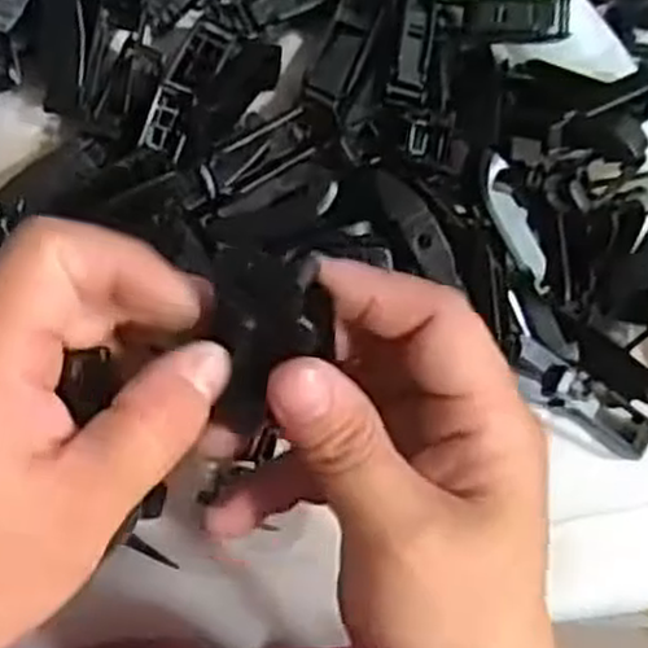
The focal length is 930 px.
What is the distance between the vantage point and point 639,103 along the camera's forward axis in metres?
0.340

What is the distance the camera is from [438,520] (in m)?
0.219

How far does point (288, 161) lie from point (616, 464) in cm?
17.8

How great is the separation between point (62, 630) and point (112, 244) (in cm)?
16.7

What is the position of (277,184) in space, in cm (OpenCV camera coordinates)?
(-1.8, -5.1, 34.6)

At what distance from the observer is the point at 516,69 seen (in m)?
0.368

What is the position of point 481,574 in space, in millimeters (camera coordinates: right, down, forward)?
(37, 60, 225)

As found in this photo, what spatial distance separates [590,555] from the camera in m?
0.379

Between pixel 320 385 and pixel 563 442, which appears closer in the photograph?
pixel 320 385

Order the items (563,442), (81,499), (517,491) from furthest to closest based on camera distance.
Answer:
(563,442) → (517,491) → (81,499)

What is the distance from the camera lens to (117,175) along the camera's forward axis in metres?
0.321

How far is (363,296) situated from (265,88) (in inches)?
6.24

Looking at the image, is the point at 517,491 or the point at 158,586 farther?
the point at 158,586

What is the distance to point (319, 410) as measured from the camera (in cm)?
22.1

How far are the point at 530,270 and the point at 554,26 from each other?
91 millimetres

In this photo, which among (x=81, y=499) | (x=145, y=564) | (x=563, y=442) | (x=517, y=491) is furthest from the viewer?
(x=563, y=442)

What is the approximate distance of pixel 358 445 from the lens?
22.2 cm

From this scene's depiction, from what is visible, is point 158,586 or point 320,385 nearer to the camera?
point 320,385

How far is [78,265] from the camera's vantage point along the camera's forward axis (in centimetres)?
20.9

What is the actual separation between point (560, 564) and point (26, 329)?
0.253m

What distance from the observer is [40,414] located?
20.8 cm

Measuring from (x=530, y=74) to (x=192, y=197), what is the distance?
0.139 metres

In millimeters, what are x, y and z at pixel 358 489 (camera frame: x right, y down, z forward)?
(8, 39, 220)
